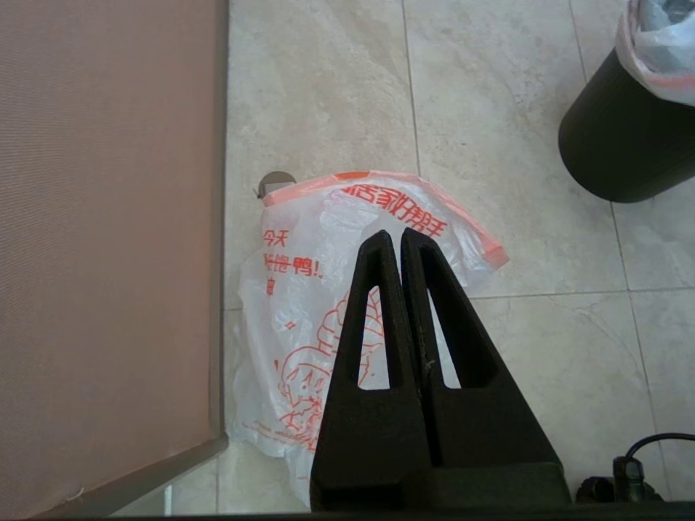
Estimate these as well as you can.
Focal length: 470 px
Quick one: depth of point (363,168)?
Roughly 0.743 m from the viewpoint.

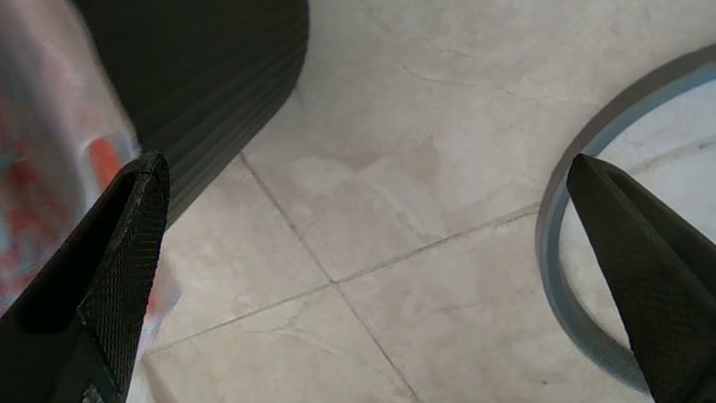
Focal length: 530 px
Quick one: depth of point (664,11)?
Roughly 0.278 m from the viewpoint.

